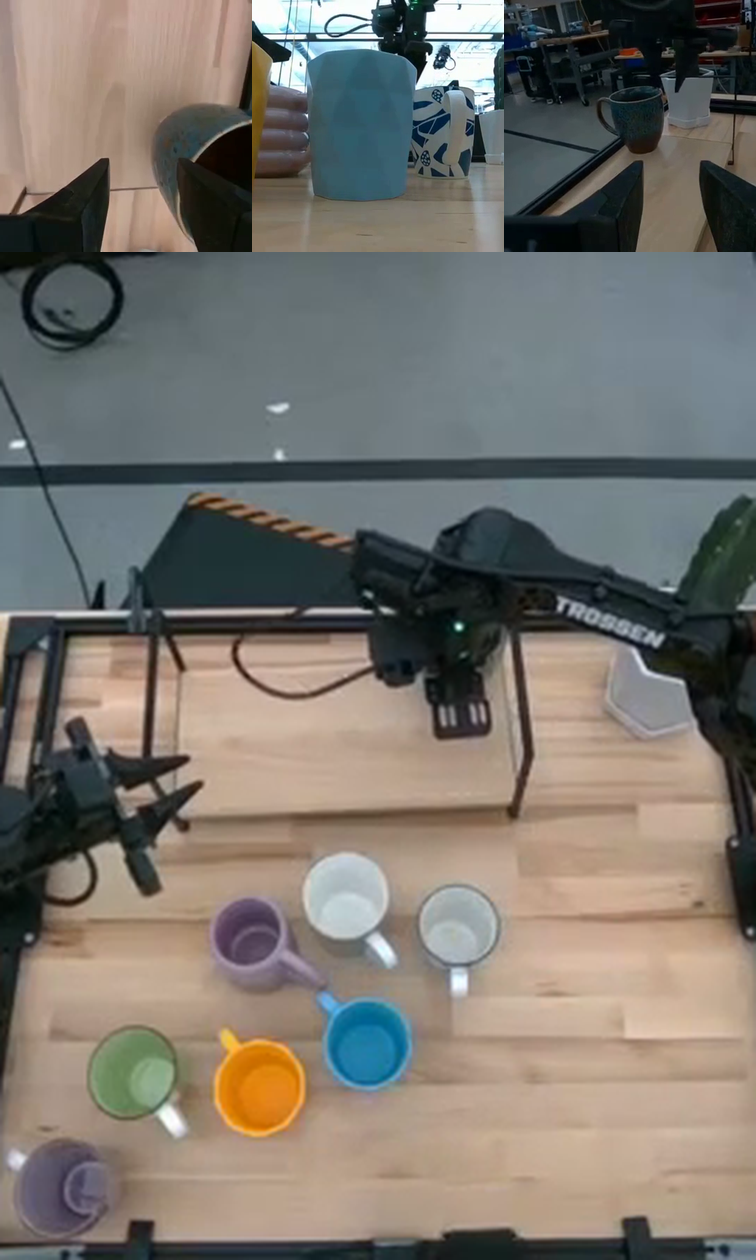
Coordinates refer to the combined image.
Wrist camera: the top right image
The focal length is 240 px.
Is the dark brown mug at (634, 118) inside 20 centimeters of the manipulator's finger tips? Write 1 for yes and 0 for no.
0
